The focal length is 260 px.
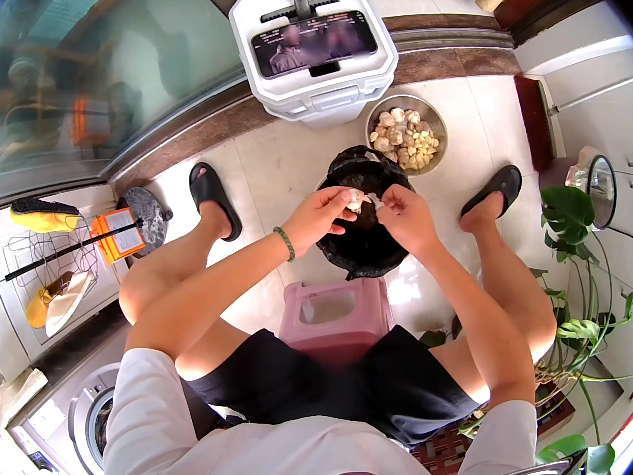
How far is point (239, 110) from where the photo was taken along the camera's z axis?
69.9 centimetres

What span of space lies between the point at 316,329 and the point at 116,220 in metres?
0.770

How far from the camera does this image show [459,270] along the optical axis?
12.60 inches

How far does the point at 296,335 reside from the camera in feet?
1.952

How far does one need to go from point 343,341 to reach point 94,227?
93.1 cm

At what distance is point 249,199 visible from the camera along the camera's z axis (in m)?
0.794

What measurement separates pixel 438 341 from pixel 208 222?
2.938 ft

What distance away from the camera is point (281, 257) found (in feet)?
1.171

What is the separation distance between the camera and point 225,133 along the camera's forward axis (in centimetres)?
73.5

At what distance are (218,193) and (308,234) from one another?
535 mm

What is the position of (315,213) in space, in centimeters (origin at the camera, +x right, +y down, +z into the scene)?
(-0.1, -3.4, 36.3)

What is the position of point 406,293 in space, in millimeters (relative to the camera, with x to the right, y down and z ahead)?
(430, 260, 1135)

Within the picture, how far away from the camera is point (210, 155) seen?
77.8cm

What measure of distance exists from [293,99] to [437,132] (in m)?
0.544

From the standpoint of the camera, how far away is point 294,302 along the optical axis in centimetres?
74.3

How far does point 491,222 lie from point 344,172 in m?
0.449

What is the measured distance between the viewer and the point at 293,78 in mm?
291

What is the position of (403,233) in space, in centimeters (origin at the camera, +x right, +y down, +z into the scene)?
(12.6, -0.6, 35.5)
